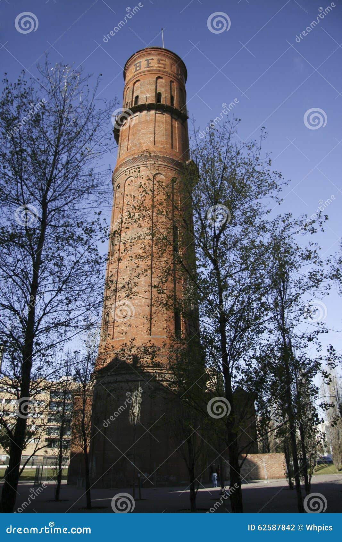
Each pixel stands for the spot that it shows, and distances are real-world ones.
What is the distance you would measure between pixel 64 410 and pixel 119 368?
361cm

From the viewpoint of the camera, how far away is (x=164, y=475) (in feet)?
64.4

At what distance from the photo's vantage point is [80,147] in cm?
977

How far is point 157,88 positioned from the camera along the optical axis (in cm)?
2942

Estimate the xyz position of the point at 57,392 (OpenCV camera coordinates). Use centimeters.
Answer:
(-368, 395, 1241)

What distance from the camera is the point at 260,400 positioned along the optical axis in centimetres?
937

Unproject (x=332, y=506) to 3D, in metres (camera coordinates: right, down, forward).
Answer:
(5.54, 8.07, 13.10)

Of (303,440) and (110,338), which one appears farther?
(110,338)

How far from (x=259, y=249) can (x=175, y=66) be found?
2666cm

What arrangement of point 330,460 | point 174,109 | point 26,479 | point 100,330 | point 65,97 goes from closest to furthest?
point 65,97, point 100,330, point 174,109, point 26,479, point 330,460

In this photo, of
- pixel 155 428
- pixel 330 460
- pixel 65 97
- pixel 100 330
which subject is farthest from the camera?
pixel 330 460

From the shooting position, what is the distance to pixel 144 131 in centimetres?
2712

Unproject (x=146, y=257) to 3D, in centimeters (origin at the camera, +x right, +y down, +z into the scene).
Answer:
(-75, -40, 1159)

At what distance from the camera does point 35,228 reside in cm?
877

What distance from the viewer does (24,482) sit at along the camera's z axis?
31.8 meters

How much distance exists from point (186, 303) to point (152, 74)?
25196 mm

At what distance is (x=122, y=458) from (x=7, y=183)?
1600 centimetres

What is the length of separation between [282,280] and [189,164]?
15.3ft

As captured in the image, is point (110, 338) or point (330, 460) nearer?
point (110, 338)

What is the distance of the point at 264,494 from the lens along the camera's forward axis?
714 inches

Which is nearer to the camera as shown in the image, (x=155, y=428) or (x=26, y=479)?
(x=155, y=428)

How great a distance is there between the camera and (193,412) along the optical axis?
12.9 meters

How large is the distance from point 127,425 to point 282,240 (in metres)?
14.2
